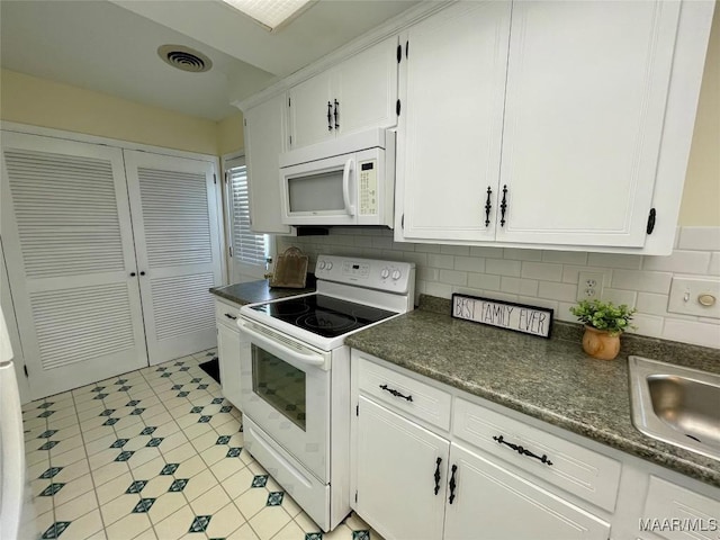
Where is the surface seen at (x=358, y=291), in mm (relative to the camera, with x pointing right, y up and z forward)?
(-10, -133, 1812)

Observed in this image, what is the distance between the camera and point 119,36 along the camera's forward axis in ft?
5.74

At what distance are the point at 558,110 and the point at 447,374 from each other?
915 mm

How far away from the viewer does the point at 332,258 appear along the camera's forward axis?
197 centimetres

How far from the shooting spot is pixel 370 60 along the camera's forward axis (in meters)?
1.38

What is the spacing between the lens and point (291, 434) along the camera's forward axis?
4.73 ft

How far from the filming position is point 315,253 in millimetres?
2338

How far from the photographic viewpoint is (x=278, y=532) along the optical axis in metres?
1.38

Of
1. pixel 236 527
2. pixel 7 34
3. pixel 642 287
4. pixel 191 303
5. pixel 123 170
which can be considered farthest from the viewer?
pixel 191 303

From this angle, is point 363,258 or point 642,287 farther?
point 363,258

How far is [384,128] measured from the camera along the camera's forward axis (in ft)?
4.39

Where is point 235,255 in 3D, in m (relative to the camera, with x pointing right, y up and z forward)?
(-1.34, 0.15, 3.22)

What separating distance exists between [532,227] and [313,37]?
4.27 ft

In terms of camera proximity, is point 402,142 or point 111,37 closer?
point 402,142

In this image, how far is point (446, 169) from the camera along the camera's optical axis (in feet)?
3.98

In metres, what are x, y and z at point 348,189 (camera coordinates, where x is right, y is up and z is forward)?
(-0.05, 0.37, 1.38)

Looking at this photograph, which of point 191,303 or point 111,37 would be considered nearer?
point 111,37

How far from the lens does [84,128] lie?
7.72 ft

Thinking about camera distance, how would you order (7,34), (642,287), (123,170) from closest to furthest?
(642,287)
(7,34)
(123,170)

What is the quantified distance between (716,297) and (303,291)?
1944 mm

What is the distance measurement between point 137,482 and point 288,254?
1.57 meters

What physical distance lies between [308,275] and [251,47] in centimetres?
146

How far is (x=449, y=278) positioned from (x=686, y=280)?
0.85 metres
